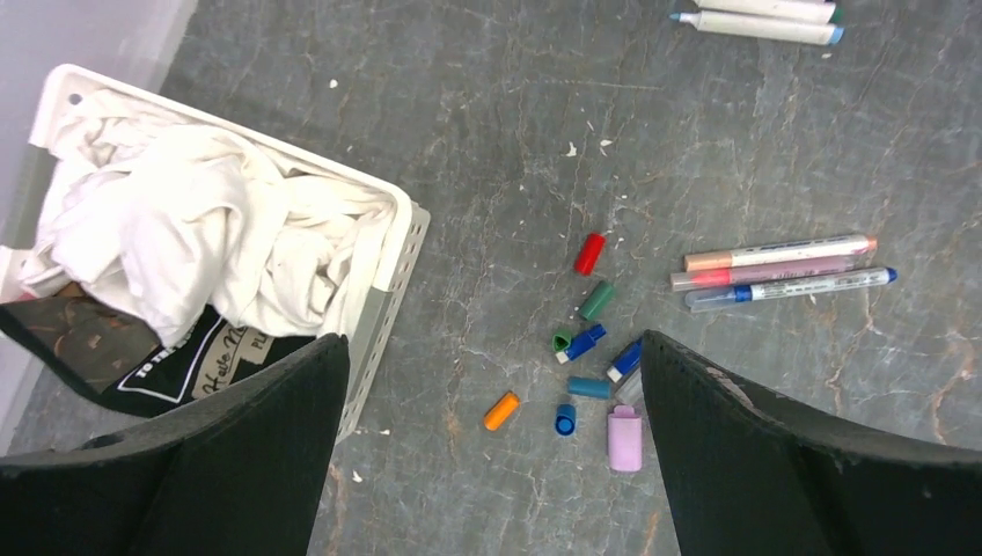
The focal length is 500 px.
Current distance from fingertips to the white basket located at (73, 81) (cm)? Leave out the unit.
40.5
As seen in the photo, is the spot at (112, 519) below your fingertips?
yes
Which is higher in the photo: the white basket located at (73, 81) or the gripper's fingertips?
the white basket located at (73, 81)
